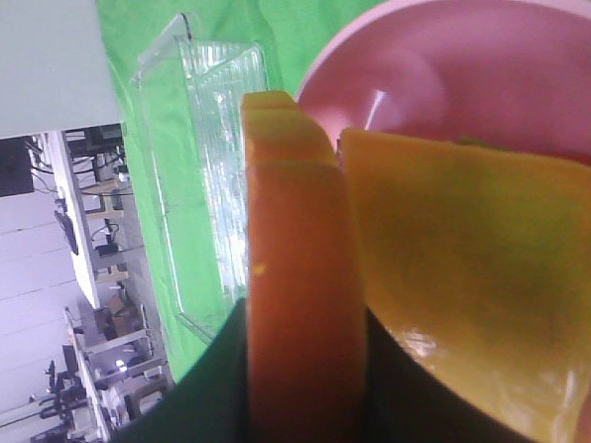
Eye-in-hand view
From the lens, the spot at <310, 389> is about 0.08 meters away.
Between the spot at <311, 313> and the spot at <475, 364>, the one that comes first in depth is the spot at <311, 313>.
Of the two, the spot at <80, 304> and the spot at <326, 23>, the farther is the spot at <80, 304>.
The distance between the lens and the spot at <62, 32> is 0.66 meters.
